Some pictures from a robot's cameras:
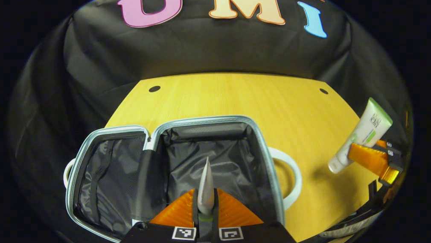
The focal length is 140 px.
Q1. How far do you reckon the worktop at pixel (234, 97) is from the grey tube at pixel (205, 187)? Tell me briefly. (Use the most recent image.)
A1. Around 437 mm, point to point.

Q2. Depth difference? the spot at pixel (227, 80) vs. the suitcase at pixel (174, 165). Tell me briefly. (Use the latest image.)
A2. Roughly 319 mm.

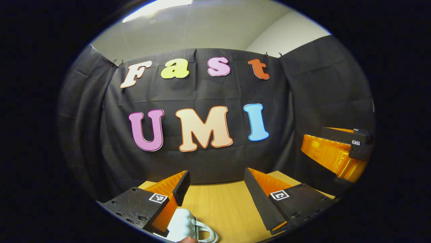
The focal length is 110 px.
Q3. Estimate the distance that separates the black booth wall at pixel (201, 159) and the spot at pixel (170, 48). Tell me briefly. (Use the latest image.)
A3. About 2616 mm apart.

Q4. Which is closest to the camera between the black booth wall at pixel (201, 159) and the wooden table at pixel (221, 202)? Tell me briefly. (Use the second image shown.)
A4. The wooden table is closer.

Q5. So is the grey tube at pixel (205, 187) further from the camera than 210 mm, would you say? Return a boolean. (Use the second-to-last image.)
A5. false

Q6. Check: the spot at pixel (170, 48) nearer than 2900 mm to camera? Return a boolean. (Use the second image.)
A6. true

